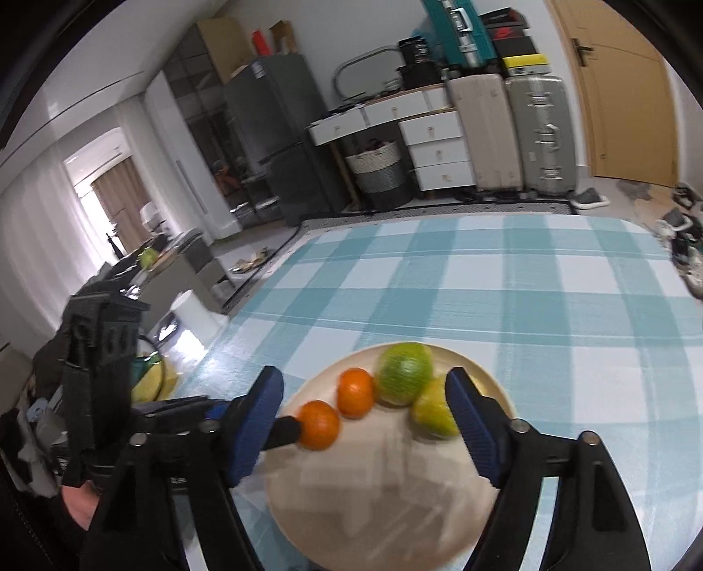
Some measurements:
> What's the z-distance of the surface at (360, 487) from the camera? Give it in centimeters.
17.8
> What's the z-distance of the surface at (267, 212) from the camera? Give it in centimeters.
251.9
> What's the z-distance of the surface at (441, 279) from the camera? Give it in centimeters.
33.8
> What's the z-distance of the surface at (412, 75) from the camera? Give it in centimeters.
114.0
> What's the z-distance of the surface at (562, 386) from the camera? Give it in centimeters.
17.5
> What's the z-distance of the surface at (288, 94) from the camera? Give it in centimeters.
145.0
